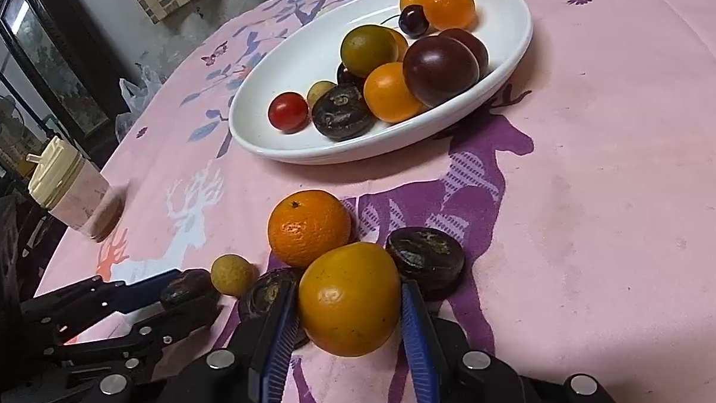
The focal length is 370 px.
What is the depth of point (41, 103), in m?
1.47
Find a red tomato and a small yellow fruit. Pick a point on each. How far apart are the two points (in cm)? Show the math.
Red tomato: at (289, 114), depth ≈ 26.8 cm
Small yellow fruit: at (233, 275), depth ≈ 20.0 cm
Gap in the image plane ≈ 10.9 cm
Depth gap = 26.8 − 20.0 = 6.8 cm
Total distance = √(gap in the image plane² + depth gap²) = √(10.9² + 6.8²) = 12.8 cm
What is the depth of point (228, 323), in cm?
20.2
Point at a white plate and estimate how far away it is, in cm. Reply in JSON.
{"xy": [306, 57], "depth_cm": 35.8}
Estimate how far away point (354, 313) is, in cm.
11.5
